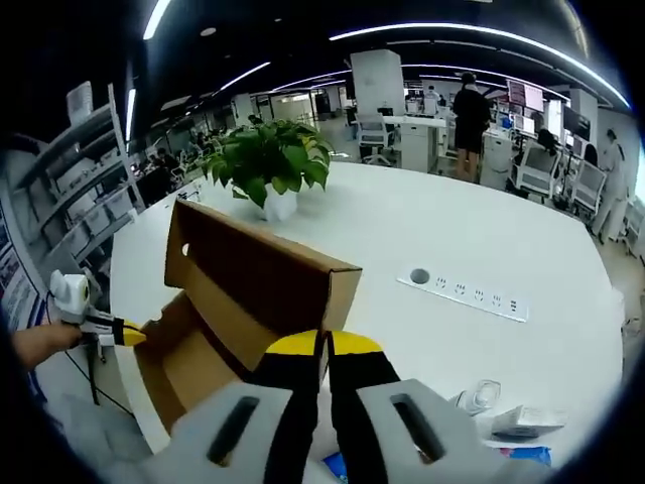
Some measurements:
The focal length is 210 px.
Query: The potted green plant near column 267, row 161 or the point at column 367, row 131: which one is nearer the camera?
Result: the potted green plant near column 267, row 161
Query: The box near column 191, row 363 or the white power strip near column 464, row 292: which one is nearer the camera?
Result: the box
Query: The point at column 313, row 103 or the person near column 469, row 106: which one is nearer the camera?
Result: the person near column 469, row 106
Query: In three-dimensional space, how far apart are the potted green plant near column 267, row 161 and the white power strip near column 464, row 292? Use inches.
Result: approx. 21.0 inches
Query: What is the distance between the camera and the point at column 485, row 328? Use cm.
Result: approx. 25.5 centimeters
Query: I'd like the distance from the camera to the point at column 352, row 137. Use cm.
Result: approx. 409.8 centimeters
